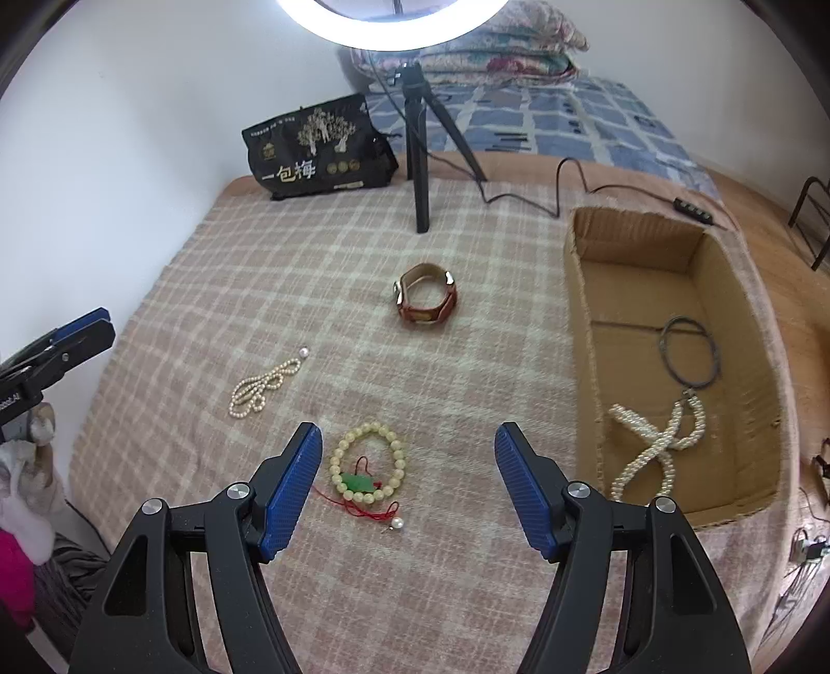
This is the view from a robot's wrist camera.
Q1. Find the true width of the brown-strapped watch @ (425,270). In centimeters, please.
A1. 5.6 cm

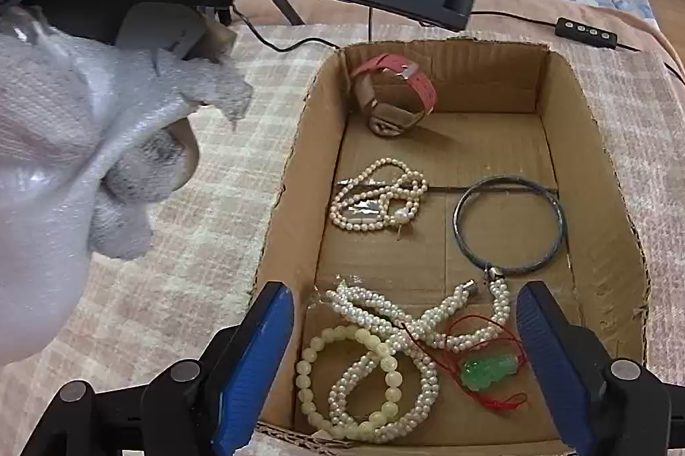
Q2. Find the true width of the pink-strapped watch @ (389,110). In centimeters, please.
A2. 5.7 cm

